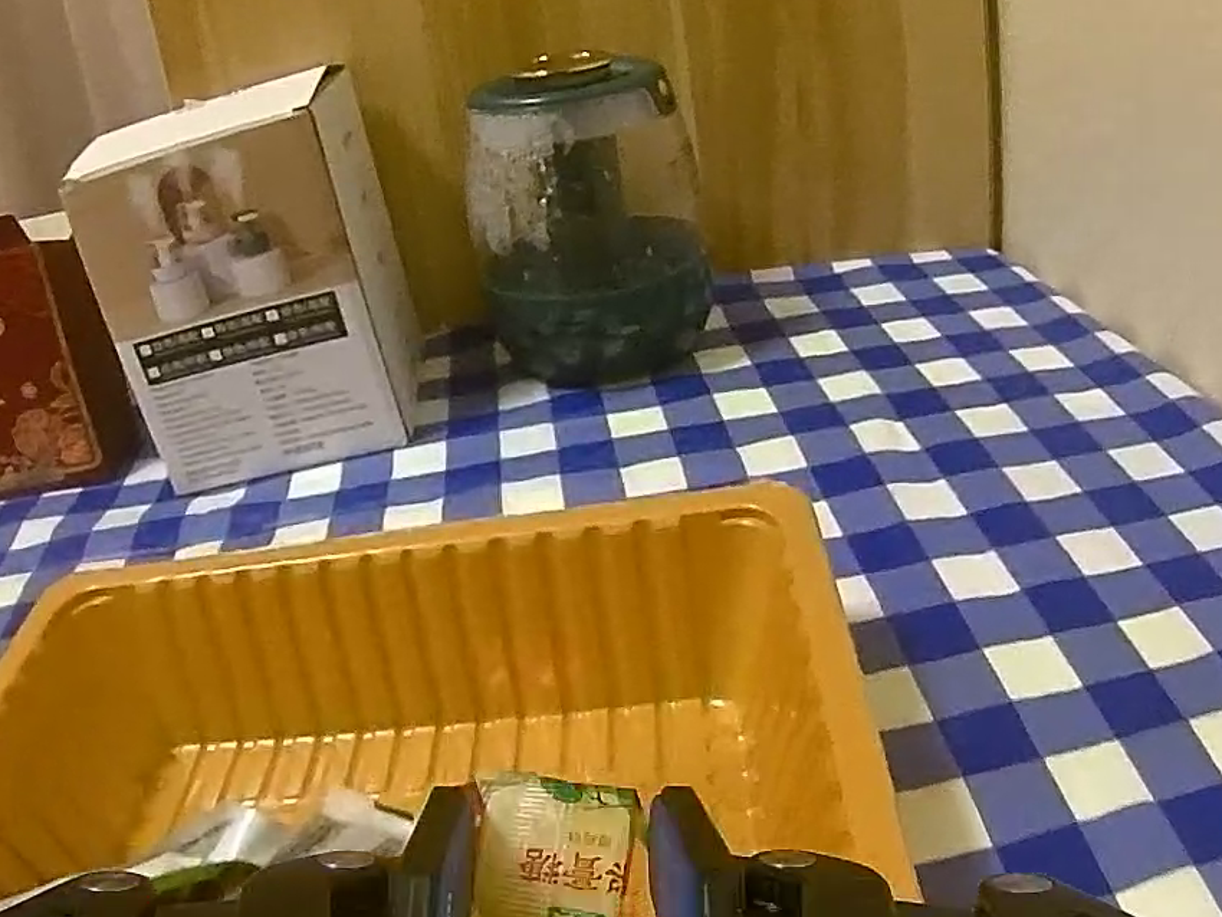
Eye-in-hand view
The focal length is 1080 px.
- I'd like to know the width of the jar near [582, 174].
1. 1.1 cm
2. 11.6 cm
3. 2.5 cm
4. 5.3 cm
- 2
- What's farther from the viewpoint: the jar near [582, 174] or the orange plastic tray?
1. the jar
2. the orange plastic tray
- 1
